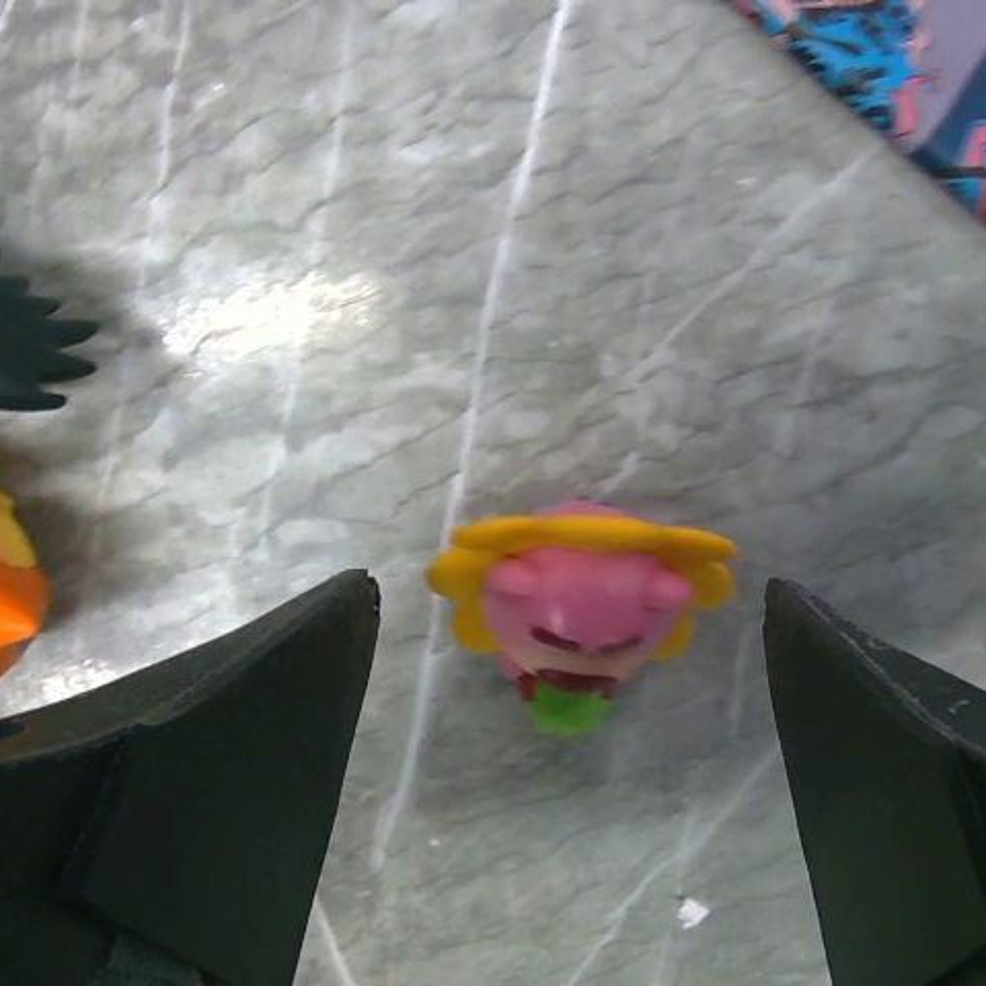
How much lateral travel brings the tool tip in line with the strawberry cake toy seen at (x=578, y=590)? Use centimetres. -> right: 0.2 centimeters
